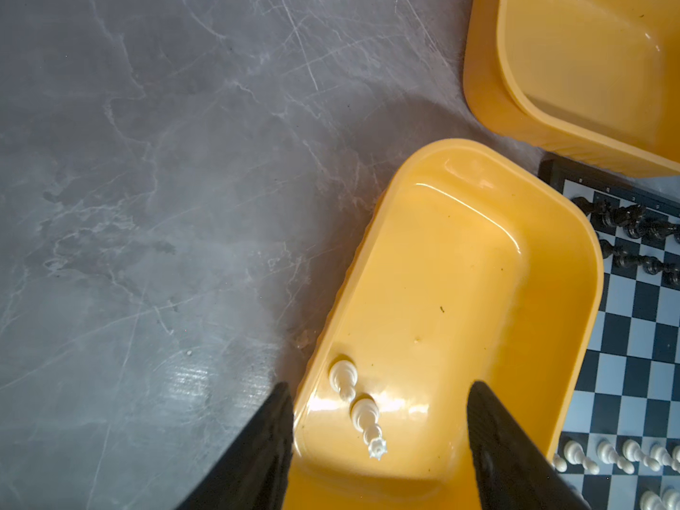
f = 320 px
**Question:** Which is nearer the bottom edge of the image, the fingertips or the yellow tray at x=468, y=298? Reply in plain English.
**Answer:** The fingertips are nearer the bottom of the image than the yellow tray at x=468, y=298.

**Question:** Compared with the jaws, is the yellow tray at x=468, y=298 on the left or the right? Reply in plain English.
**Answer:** In this image, the yellow tray at x=468, y=298 sits on the gripper's right.

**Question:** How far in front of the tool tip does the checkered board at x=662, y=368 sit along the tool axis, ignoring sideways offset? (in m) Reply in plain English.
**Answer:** The along-axis distance from the fingertips to the checkered board at x=662, y=368 works out to 0.145 metres.

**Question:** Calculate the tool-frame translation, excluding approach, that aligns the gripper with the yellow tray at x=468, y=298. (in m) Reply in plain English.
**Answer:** In the gripper's own frame, pointing the fingers straight at the yellow tray at x=468, y=298 calls for a shift of 0.071 metres right and 0.082 metres down.

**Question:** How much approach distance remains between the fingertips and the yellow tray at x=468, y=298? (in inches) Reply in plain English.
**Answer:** The along-axis distance from the fingertips to the yellow tray at x=468, y=298 works out to 5.5 inches.

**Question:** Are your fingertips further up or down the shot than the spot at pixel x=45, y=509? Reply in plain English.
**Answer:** In the shot, the fingertips appear further up.

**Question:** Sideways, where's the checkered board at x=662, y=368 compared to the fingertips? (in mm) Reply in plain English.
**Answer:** Lining my fingers up with the checkered board at x=662, y=368 takes a sideways move of 265 millimetres right.

